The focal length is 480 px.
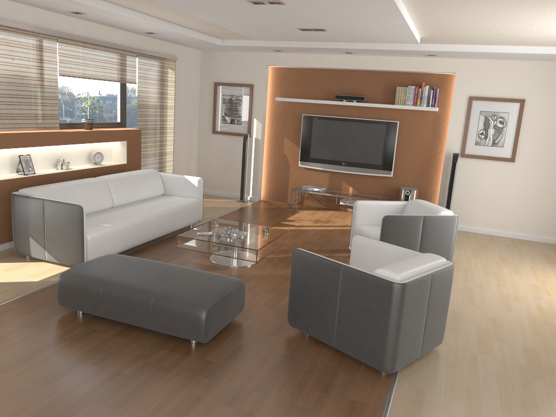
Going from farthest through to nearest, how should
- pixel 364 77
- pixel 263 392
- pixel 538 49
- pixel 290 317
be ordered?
1. pixel 364 77
2. pixel 538 49
3. pixel 290 317
4. pixel 263 392

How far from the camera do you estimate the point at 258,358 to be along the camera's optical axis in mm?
3238

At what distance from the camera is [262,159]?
8453 millimetres

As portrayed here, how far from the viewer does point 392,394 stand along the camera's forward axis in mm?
2924

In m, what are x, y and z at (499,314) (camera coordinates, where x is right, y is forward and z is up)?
(1.96, 4.26, -0.93)

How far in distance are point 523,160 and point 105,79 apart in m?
5.86

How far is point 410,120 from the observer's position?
7582 millimetres

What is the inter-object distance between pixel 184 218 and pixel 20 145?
2.00 m

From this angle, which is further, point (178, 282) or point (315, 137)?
point (315, 137)

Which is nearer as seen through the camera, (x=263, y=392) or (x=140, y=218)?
(x=263, y=392)

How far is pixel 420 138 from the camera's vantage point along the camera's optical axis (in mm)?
7572

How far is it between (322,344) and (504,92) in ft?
16.9

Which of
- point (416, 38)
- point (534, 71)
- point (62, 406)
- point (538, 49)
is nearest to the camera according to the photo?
point (62, 406)

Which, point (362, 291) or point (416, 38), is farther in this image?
point (416, 38)

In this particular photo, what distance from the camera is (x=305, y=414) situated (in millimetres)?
2677

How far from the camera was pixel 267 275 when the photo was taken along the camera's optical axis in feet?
15.9

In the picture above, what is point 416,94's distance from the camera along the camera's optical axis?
732 cm

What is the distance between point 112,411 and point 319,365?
131 centimetres

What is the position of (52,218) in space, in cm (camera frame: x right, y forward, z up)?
(-212, 453, -9)

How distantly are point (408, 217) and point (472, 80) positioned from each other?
10.3 ft

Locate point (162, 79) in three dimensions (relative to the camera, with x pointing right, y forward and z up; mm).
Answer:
(-1780, 7392, 1988)

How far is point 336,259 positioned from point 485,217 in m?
3.00

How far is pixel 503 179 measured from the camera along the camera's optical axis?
7026mm
